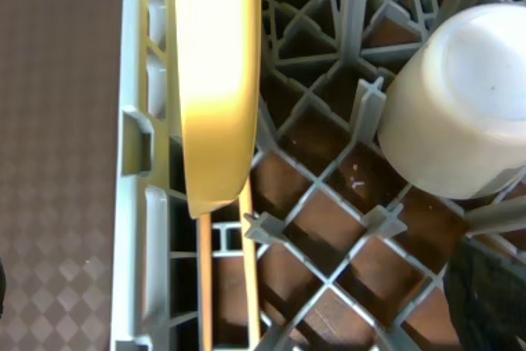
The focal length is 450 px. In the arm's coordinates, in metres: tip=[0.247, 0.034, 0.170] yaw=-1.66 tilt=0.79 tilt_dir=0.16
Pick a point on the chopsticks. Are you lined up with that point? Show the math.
Chopsticks: at (206, 282)
Spot straight below the gripper: (289, 275)
Gap right in the image ≈ -0.046 m
Gap up in the image ≈ -0.004 m
Image right, in the arm's axes = (cos(yaw), sin(yaw)) = (cos(-1.66), sin(-1.66)) = (-0.089, -0.996)
Image up, in the arm's axes = (-sin(yaw), cos(yaw)) = (0.996, -0.089)
Move = gap right × image right + gap up × image up = -0.046 × (-0.089, -0.996) + (-0.004) × (0.996, -0.089) = (0.000, 0.046) m
Goal = tip + move = (0.247, 0.034) + (0.000, 0.046) = (0.247, 0.080) m
Distance to move = √(0.000² + 0.046²) = 0.046 m
Lined up (within 0.02 m)? 0.046 ≥ 0.02, so no
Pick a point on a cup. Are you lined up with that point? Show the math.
Cup: at (482, 96)
Spot straight below the gripper: (289, 275)
Gap right in the image ≈ 0.083 m
Gap up in the image ≈ 0.063 m
Image right, in the arm's axes = (cos(yaw), sin(yaw)) = (cos(-1.66), sin(-1.66)) = (-0.089, -0.996)
Image up, in the arm's axes = (-sin(yaw), cos(yaw)) = (0.996, -0.089)
Move = gap right × image right + gap up × image up = 0.083 × (-0.089, -0.996) + 0.063 × (0.996, -0.089) = (0.055, -0.088) m
Goal = tip + move = (0.247, 0.034) + (0.055, -0.088) = (0.302, -0.054) m
Distance to move = √(0.055² + (-0.088)²) = 0.104 m
Lined up (within 0.02 m)? 0.104 ≥ 0.02, so no
